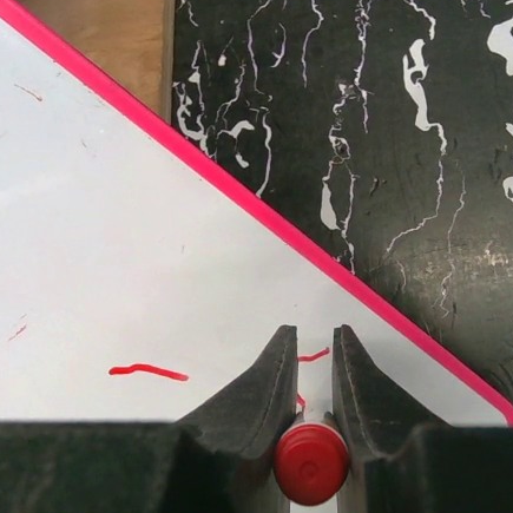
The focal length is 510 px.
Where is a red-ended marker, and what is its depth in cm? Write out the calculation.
Pixel: (311, 451)
Edge pixels: (311, 421), (311, 505)
Size in pixels = 505 - 421 = 84 px
Real size ~ 1.4 cm
Depth = focal length * real size / size in pixels = 510 * 1.4 / 84 = 8.5 cm
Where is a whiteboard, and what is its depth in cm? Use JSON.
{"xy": [51, 252], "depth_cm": 14.7}
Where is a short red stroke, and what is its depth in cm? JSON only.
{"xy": [149, 368], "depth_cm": 16.7}
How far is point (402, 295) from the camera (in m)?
0.27
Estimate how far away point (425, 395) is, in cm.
19.9
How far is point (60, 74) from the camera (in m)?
0.13
